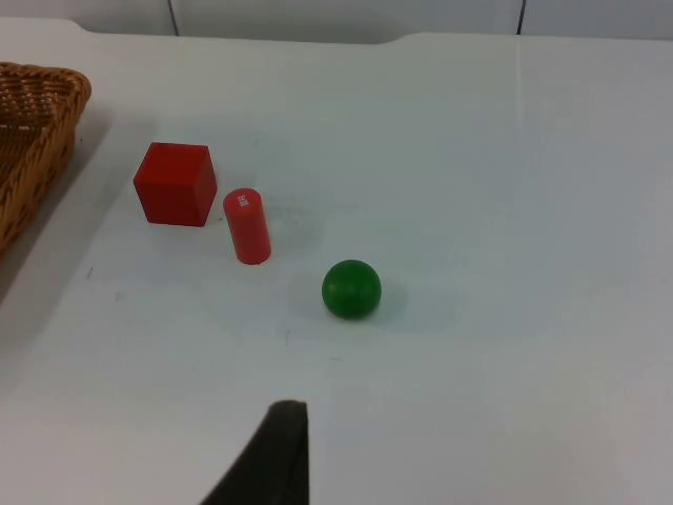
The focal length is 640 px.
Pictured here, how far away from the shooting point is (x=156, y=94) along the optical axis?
2.168 ft

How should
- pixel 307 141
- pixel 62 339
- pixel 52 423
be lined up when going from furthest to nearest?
pixel 307 141 → pixel 62 339 → pixel 52 423

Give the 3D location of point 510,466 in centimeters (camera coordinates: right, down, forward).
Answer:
(10.5, 11.8, 38.7)

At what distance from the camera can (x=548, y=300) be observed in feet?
1.531

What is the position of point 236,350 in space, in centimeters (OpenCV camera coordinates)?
(-7.0, 5.7, 45.2)

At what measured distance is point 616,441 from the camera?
0.394 metres

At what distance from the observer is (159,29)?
2.488ft

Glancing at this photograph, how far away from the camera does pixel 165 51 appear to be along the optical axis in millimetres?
714

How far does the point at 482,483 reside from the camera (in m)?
0.381

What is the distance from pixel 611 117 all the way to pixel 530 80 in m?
0.090

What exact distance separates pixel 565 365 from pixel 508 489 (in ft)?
0.323

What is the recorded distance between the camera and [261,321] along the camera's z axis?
467 millimetres

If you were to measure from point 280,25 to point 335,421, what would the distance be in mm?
502

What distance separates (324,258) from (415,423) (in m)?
0.156

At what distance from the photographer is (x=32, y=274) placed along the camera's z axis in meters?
0.509

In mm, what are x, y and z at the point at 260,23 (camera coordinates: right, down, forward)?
(-86, -282, 738)

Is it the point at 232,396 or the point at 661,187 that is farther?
the point at 661,187

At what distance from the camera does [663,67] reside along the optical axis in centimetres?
64.7

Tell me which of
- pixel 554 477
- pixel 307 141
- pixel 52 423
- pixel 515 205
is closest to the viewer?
pixel 554 477

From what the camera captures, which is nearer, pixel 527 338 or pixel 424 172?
pixel 527 338

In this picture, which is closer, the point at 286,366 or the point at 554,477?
the point at 554,477

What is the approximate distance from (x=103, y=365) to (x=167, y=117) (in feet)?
0.936

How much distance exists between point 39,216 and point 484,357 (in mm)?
386
